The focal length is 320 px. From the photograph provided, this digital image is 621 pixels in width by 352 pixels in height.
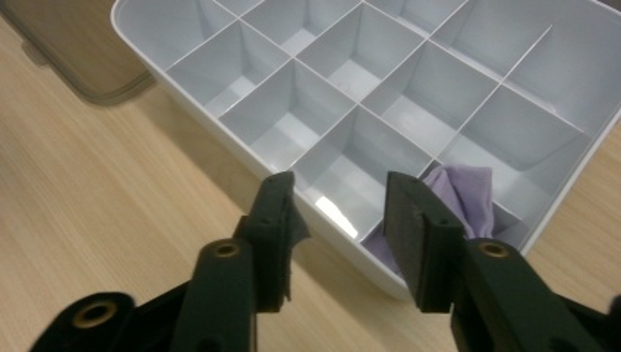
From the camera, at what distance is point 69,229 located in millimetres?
246

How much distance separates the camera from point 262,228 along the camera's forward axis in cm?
7.2

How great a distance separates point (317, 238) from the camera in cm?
23.5

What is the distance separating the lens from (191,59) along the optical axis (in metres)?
0.242

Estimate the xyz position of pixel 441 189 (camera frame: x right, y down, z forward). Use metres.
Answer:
(0.074, 0.007, 0.177)

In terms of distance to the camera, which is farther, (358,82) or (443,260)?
(358,82)

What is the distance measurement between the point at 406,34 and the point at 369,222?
0.485 ft

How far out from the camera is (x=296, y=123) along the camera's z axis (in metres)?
0.274

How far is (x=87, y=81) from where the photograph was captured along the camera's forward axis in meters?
0.300

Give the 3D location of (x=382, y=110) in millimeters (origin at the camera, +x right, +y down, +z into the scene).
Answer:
(62, -56, 269)

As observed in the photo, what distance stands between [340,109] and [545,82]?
181 millimetres

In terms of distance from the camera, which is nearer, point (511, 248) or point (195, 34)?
point (511, 248)

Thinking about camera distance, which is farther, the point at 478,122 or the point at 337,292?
the point at 478,122

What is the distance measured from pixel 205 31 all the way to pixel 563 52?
30.2cm

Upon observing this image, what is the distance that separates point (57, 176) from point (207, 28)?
183 millimetres

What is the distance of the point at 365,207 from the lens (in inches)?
9.51

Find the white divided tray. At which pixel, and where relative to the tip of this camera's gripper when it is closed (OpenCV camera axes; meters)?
[182, 94], offset (-0.089, -0.060, 0.088)

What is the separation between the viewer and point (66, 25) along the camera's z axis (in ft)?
1.081

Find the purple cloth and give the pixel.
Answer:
[469,192]
